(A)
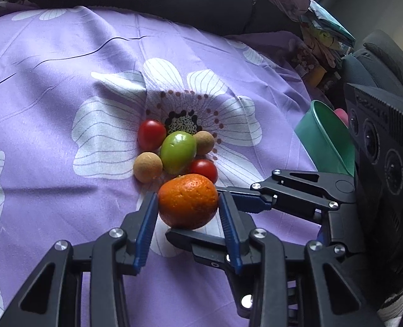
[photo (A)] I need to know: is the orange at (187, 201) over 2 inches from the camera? yes
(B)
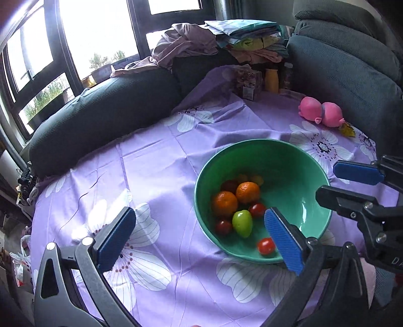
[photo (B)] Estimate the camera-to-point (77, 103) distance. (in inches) Close to 16.6 inches.
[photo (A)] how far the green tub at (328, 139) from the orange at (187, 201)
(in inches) Around 9.0 inches.
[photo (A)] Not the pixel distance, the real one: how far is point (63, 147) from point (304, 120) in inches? About 13.4 inches.
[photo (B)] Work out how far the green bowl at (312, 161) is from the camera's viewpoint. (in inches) Looks like 8.1 inches.
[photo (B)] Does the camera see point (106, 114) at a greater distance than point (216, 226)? yes
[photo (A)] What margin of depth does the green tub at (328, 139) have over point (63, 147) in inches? I'd say 4.2 inches.
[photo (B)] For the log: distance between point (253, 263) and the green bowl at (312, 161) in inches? approx 7.1 inches
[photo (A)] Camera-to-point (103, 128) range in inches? Point (103, 128) sits about 5.6 inches away.
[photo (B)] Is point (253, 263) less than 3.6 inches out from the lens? no
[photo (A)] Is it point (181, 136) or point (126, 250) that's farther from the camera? Point (181, 136) is deeper.
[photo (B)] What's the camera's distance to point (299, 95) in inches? 21.4 inches.
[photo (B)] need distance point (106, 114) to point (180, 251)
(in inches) Looks like 20.1 inches.
